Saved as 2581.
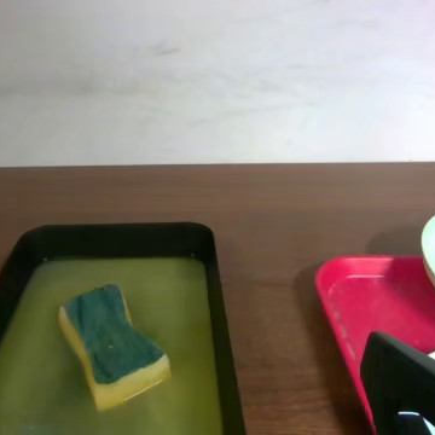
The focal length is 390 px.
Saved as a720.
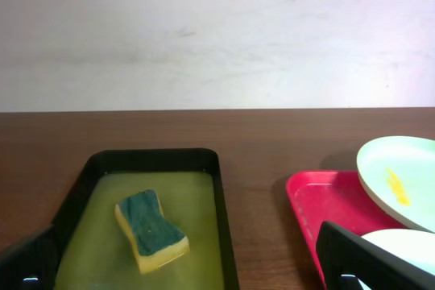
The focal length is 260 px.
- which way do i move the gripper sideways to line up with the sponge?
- Left
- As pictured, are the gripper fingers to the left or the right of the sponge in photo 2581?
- Right
